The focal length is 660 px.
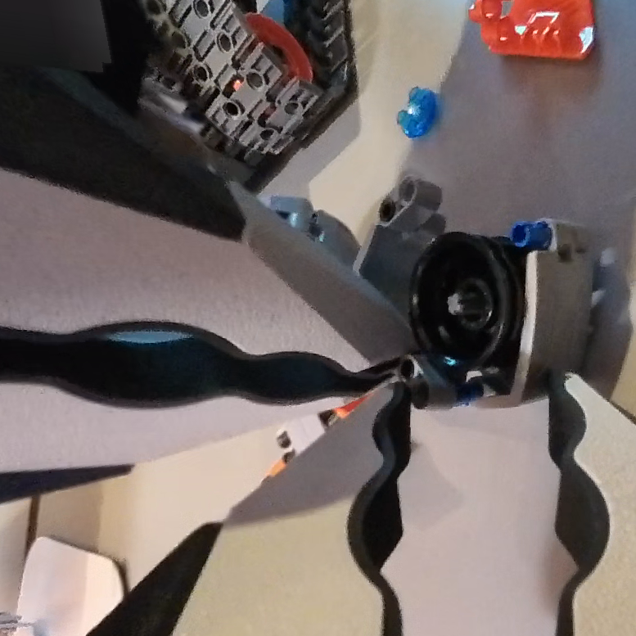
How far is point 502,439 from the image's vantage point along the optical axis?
6.61 inches

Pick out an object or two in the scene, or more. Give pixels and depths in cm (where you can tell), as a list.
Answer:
- blue stud (418, 111): 22.6 cm
- black wheel (466, 301): 14.7 cm
- pin (410, 370)
- small grey assembly (556, 314): 14.0 cm

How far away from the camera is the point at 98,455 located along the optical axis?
0.138 metres

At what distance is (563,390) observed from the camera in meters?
0.117

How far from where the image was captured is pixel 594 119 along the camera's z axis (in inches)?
6.78

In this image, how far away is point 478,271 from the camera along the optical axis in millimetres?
147
